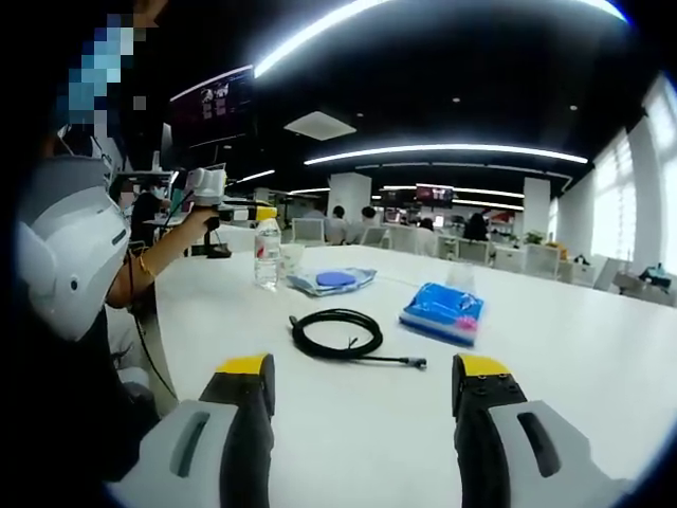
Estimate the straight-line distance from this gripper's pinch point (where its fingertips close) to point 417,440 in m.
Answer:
0.104

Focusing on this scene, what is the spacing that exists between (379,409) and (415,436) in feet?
0.151

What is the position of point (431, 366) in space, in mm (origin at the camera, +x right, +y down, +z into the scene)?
(95, 137, 249)

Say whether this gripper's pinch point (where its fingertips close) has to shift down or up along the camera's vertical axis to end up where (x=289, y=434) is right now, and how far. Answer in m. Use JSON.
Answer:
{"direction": "down", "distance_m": 0.087}

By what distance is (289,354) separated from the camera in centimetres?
25.4

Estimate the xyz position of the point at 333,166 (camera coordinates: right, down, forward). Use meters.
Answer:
(-0.502, -2.075, 4.835)

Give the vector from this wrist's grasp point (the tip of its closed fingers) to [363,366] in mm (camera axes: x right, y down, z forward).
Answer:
(-2, 74, 119)

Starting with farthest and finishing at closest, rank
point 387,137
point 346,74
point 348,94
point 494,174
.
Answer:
point 494,174 > point 387,137 > point 348,94 > point 346,74

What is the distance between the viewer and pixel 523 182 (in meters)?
3.955

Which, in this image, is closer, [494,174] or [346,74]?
[346,74]

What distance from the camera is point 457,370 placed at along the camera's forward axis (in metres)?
0.090

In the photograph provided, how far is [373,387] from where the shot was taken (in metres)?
0.208

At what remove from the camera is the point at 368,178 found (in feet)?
16.072

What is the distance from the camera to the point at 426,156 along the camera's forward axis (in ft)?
14.280

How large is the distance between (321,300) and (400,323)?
0.554 feet

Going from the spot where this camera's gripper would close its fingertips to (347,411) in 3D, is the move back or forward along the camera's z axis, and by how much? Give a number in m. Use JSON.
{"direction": "forward", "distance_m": 0.043}

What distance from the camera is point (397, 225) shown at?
3012 mm

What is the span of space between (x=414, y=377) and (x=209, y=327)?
0.951 feet

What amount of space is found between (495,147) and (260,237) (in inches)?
165.50

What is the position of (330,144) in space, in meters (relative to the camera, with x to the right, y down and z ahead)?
(-0.537, -2.412, 4.356)

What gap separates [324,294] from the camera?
1.577 ft

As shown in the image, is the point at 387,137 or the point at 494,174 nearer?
the point at 387,137

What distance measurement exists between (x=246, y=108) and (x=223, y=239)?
5.208 ft

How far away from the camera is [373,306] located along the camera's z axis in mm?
450

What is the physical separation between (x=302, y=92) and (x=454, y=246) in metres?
3.016

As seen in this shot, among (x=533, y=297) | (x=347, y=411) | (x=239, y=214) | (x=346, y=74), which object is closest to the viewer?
(x=347, y=411)

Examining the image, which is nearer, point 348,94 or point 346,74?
point 346,74
